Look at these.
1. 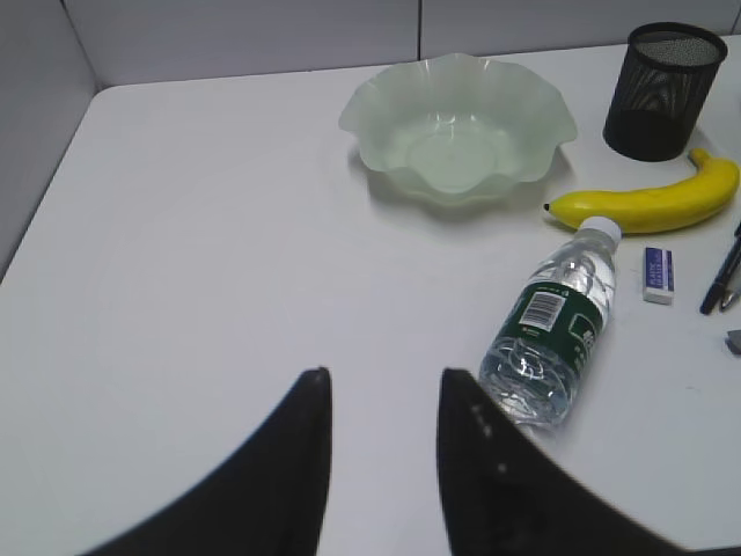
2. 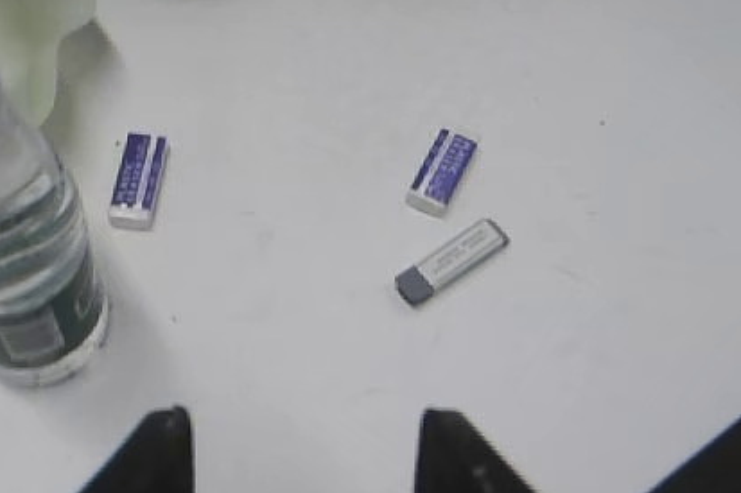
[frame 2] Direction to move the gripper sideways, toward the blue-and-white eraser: left.
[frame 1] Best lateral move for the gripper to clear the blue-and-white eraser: left.
